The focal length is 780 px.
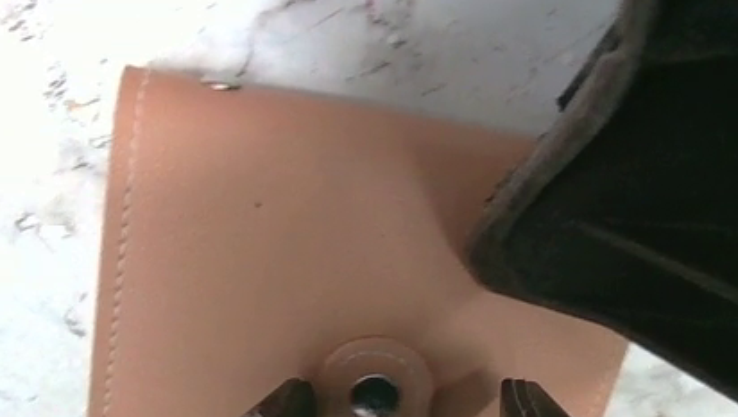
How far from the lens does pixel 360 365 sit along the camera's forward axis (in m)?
0.151

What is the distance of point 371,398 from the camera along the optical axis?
0.493 ft

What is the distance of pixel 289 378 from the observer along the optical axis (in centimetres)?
15.4

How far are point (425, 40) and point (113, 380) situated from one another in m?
0.089

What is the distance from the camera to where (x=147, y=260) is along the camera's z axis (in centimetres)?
14.6

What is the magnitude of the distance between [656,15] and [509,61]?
9.2 centimetres

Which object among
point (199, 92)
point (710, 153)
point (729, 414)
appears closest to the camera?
point (710, 153)

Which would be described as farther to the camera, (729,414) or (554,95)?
(729,414)

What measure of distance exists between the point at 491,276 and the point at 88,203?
77 millimetres

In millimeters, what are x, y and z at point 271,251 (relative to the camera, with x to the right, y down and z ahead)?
(-18, 8, 148)

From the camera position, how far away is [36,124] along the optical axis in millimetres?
148

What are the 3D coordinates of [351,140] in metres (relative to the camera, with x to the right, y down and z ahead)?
(-0.003, -0.012, 0.146)

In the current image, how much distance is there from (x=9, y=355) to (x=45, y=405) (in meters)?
0.013

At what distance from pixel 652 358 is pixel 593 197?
0.093 meters

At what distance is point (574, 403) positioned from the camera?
167 millimetres

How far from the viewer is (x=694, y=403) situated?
18.7cm

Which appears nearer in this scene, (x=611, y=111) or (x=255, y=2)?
(x=611, y=111)

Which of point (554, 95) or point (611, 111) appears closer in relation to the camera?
point (611, 111)

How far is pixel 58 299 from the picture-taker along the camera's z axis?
156mm

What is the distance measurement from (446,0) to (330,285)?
0.195ft

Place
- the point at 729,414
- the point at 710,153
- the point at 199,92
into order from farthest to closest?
the point at 729,414 > the point at 199,92 > the point at 710,153

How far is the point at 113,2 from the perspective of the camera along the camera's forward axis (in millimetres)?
146

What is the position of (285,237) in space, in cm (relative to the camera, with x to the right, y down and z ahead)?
(-1.5, 0.6, 14.8)
